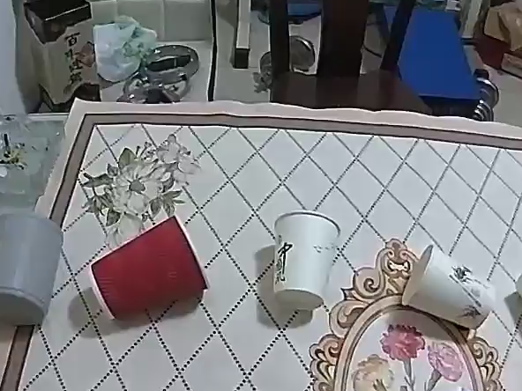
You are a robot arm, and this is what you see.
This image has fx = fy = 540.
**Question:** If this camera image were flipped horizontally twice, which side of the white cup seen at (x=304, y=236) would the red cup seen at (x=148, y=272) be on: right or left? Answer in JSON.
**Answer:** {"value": "left"}

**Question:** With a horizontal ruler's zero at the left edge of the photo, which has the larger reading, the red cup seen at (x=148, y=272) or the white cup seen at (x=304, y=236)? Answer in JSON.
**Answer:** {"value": "the white cup"}

